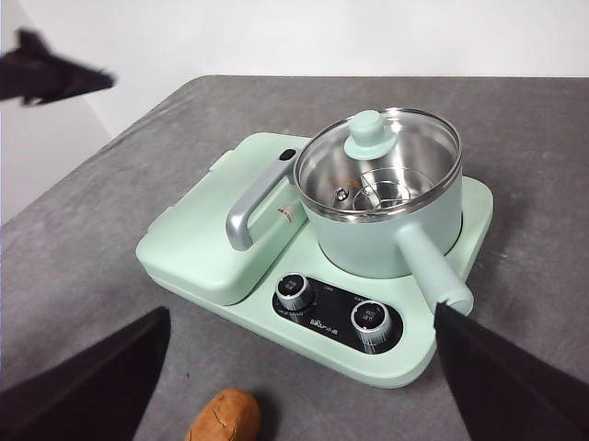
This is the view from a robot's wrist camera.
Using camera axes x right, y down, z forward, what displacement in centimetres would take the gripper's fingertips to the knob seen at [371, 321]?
5.8, 5.8, 23.1
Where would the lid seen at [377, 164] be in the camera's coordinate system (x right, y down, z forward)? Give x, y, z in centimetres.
7.3, -5.2, 40.0
